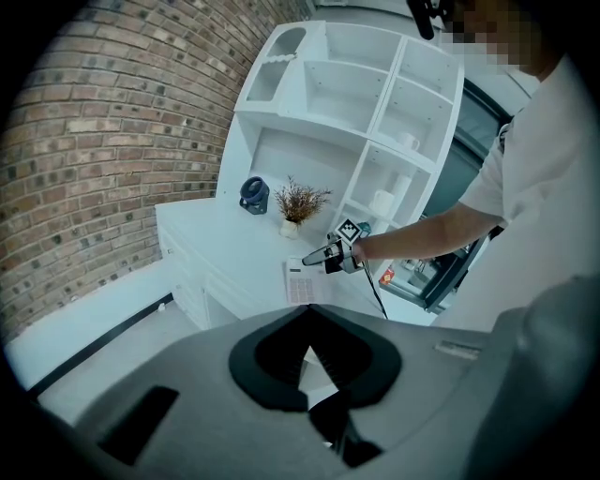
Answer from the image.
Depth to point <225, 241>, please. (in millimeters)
472 millimeters
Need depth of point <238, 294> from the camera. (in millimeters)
363 millimeters
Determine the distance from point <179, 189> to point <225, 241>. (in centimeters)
54.4 centimeters
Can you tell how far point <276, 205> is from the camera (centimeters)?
90.8 centimeters
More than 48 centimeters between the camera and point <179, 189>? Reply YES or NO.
YES
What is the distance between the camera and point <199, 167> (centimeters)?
68.4 centimeters
